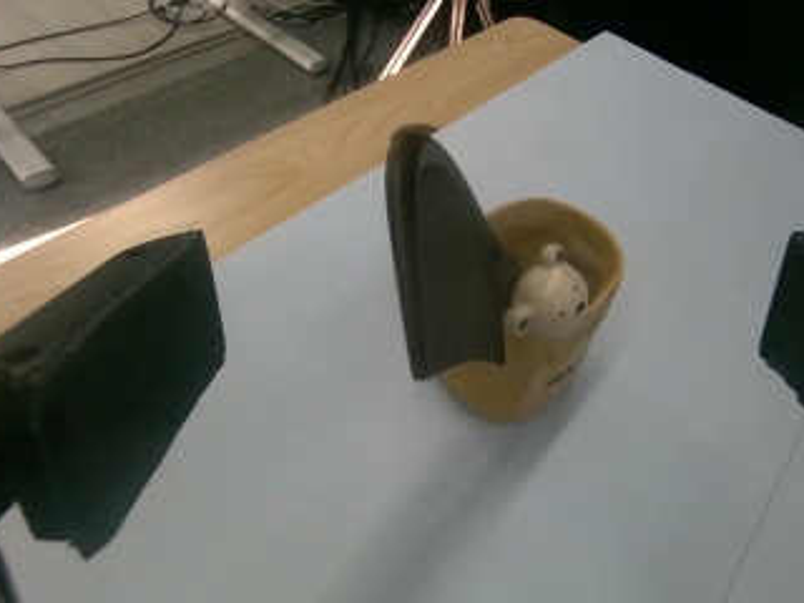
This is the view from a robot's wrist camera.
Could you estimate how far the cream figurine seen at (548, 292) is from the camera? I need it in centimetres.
about 19 centimetres
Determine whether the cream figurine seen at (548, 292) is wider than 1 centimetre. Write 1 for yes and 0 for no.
1
